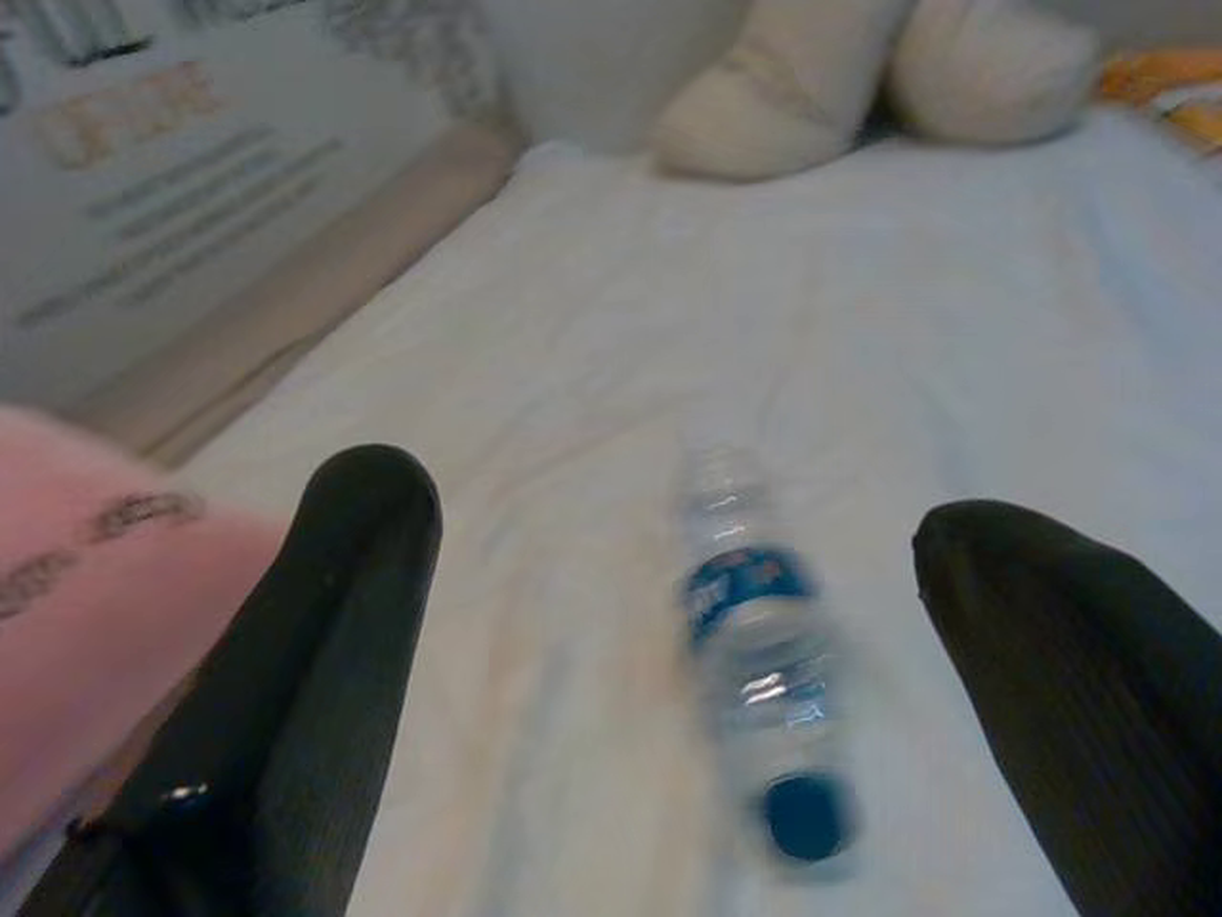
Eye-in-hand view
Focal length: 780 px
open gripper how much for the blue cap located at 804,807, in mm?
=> 25 mm
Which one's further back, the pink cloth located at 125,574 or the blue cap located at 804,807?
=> The pink cloth
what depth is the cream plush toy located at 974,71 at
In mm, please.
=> 806 mm
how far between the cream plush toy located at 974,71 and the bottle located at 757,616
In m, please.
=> 0.766 m
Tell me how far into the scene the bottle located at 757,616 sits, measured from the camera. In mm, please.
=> 297 mm
